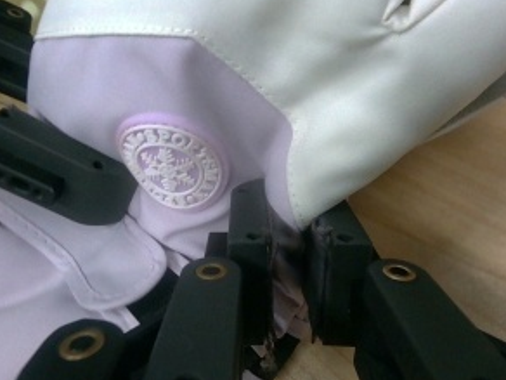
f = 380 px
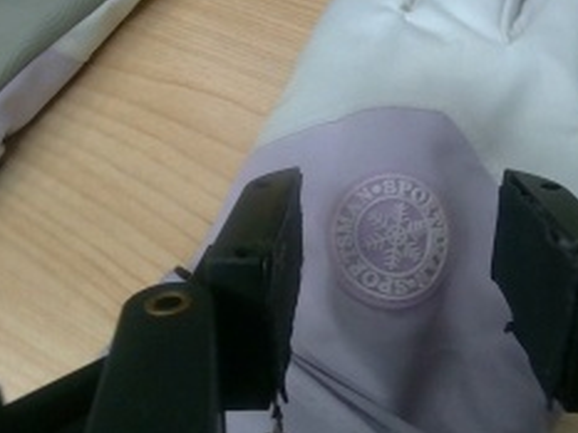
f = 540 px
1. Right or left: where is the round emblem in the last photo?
Right.
